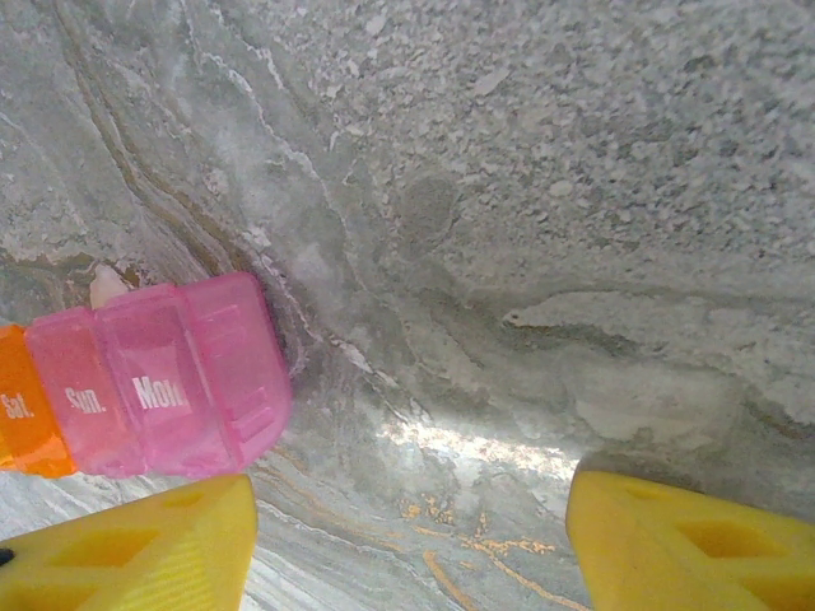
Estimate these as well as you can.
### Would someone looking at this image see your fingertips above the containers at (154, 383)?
no

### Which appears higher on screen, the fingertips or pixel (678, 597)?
the fingertips

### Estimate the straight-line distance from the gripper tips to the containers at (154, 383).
approximately 56 millimeters

